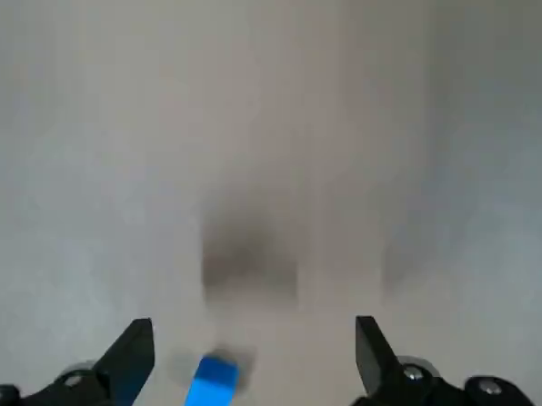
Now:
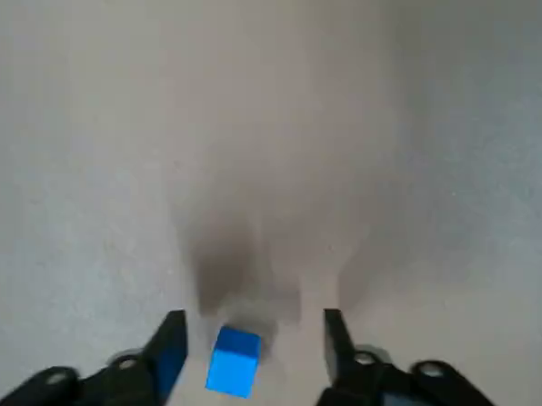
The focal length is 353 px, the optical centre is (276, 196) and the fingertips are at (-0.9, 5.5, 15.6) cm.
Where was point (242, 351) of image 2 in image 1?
[219, 381]
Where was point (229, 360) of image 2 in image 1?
[206, 389]
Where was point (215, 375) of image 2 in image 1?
[192, 404]
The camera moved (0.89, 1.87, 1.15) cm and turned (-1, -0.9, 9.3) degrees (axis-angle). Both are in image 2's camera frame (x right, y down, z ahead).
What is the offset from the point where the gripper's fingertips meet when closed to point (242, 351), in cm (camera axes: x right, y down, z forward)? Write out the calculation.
Match in image 1: (219, 381)
Lens distortion: small
Without the rotation = (219, 381) rotated by (1, 0.9, -9.3) degrees = (255, 379)
Disparity in y = 379 - 351 = 28 px
Pixels from centre = 379 - 196 = 183 px
Depth = (focal length * move down - pixels from centre * move ahead) / disparity = (353 * 1.87 - 183 * 1.15) / 28 = (660.11 - 210.45) / 28 = 449.66 / 28 = 16.1 cm
Right of the camera = (x - centre x) * depth / focal length = (242 - 276) * 16.1 / 353 = -1.6 cm
Down from the camera = (y - centre y) * depth / focal length = (351 - 196) * 16.1 / 353 = 7.1 cm
Offset = (right, down, depth) - fingertips = (-1.6, 7.1, 16.1) - (-0.9, 5.5, 15.6) = (-0.7, 1.6, 0.5) cm
If I closed now, would that point be between the fingertips? maybe
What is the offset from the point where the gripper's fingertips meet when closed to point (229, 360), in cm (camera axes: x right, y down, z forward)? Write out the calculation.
Match in image 1: (206, 389)
Lens distortion: small
Without the rotation = (206, 389) rotated by (1, 0.9, -9.3) degrees = (244, 389)
Disparity in y = 389 - 360 = 29 px
Pixels from centre = 389 - 196 = 193 px
Depth = (focal length * move down - pixels from centre * move ahead) / disparity = (353 * 1.87 - 193 * 1.15) / 29 = (660.11 - 221.95) / 29 = 438.16 / 29 = 15.1 cm
Right of the camera = (x - centre x) * depth / focal length = (229 - 276) * 15.1 / 353 = -2.0 cm
Down from the camera = (y - centre y) * depth / focal length = (360 - 196) * 15.1 / 353 = 7.0 cm
Offset = (right, down, depth) - fingertips = (-2.0, 7.0, 15.1) - (-0.9, 5.5, 15.6) = (-1.1, 1.5, -0.5) cm
If I closed now, would that point be between the fingertips? maybe
